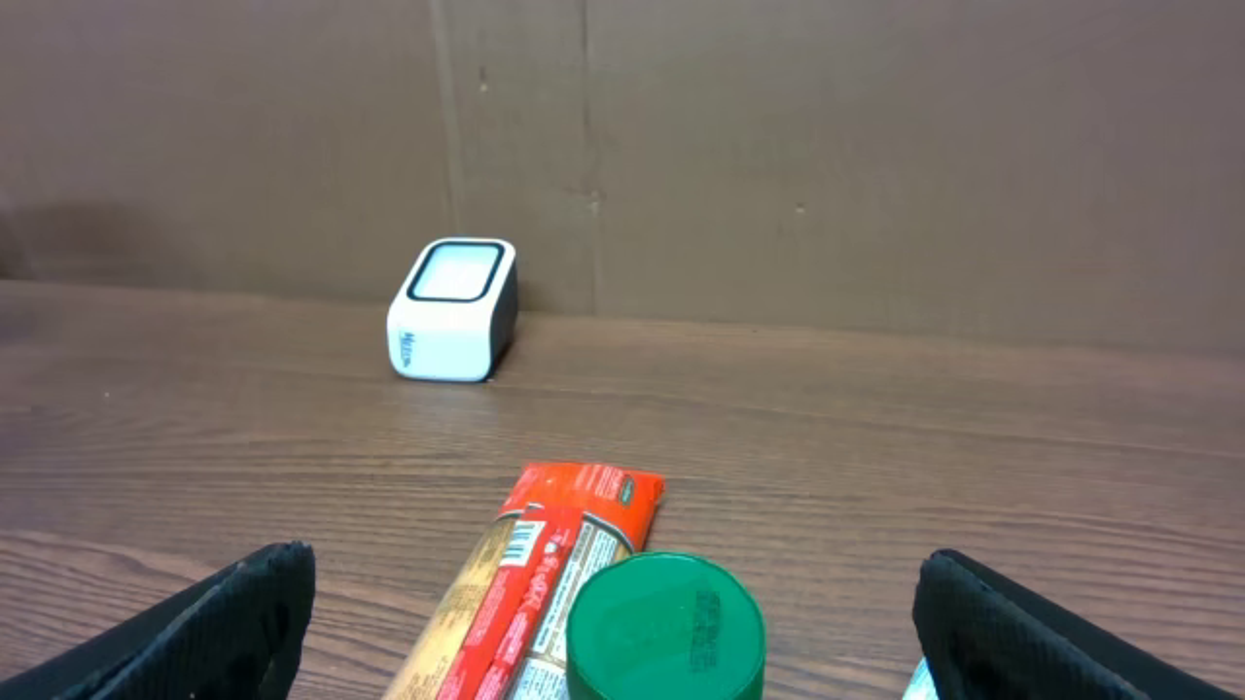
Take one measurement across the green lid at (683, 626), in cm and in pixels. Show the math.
Real size ≈ 6.2 cm
Opposite edges: (569, 626), (763, 626)
Size in pixels = 763 − 569 = 194 px
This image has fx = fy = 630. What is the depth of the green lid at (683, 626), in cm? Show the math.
Distance from the camera = focal length × real size ÷ size in pixels = 630 × 6.2 ÷ 194 = 20.1 cm
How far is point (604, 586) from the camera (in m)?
0.218
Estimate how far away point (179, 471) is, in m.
0.422
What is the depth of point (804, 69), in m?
0.514
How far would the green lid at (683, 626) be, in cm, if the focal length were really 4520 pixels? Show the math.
Distance from the camera = focal length × real size ÷ size in pixels = 4520 × 6.2 ÷ 194 = 144.5 cm
